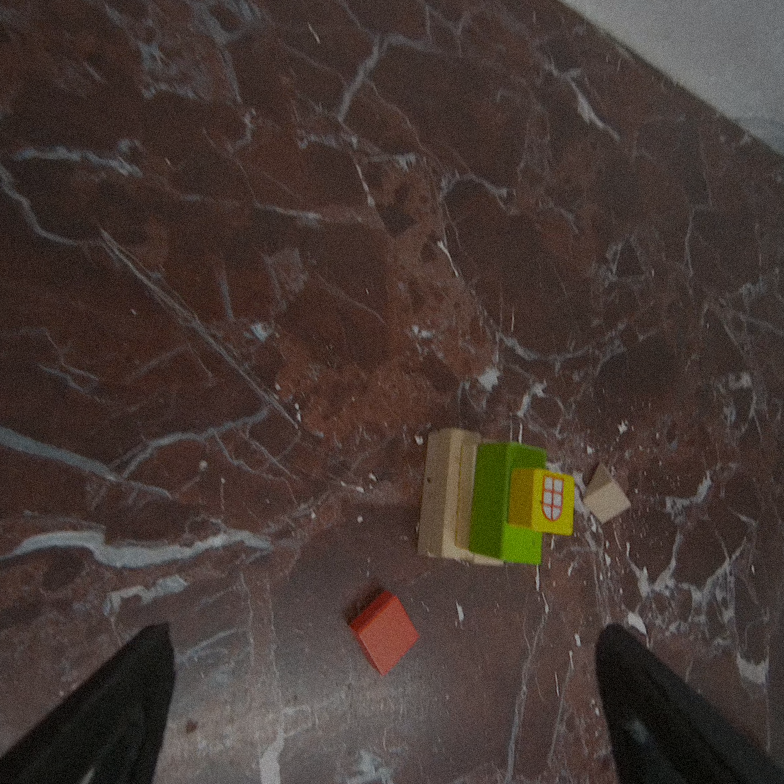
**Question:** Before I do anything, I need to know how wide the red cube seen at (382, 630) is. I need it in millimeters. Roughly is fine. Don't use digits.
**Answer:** thirty-five millimetres

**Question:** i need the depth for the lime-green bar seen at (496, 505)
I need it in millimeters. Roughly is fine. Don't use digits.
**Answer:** two hundred fifty-two millimetres

